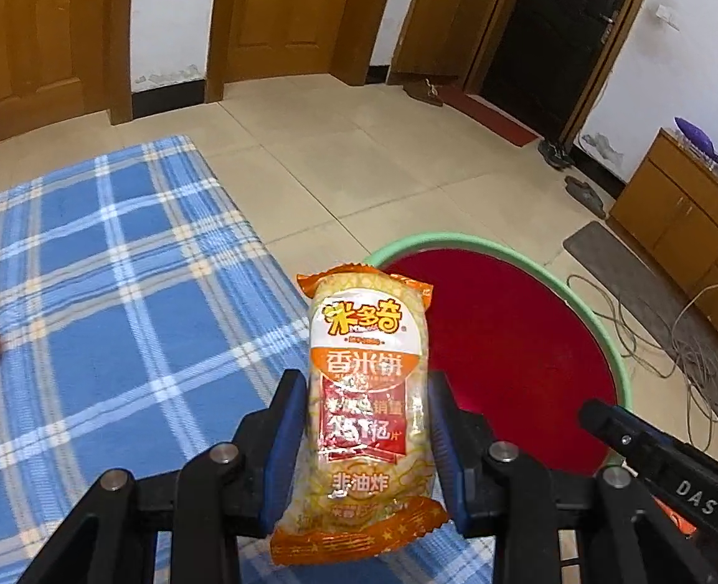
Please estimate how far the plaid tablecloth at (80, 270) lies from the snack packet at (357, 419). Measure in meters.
0.21 meters
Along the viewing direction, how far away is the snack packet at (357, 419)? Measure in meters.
0.10 meters
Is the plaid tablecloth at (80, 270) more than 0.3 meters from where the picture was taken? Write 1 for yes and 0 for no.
0
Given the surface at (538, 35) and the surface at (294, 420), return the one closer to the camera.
the surface at (294, 420)
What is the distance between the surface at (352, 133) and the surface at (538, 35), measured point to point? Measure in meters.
1.67 meters
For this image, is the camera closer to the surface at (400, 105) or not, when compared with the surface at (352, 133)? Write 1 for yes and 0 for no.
0
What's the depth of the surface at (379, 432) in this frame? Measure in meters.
0.10 meters
